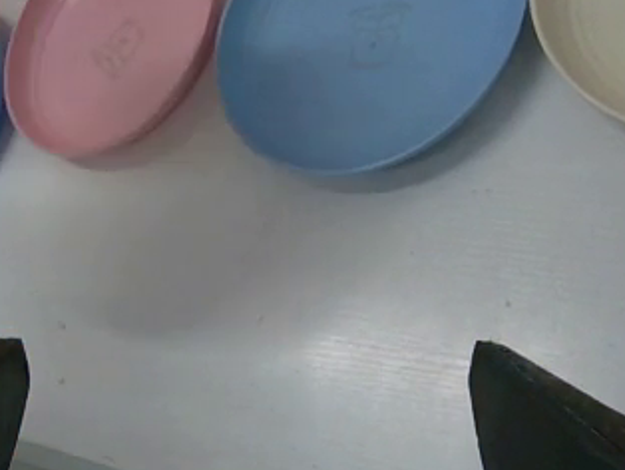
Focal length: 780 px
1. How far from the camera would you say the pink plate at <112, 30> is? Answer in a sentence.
In camera coordinates, the pink plate at <112, 30> has a depth of 59.6 cm.
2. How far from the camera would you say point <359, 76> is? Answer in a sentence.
In camera coordinates, point <359, 76> has a depth of 47.8 cm.
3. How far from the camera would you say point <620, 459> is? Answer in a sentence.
In camera coordinates, point <620, 459> has a depth of 8.9 cm.
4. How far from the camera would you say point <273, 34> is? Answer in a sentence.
In camera coordinates, point <273, 34> has a depth of 51.8 cm.
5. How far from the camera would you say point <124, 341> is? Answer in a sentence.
In camera coordinates, point <124, 341> has a depth of 50.9 cm.
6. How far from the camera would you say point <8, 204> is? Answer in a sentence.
In camera coordinates, point <8, 204> has a depth of 60.0 cm.
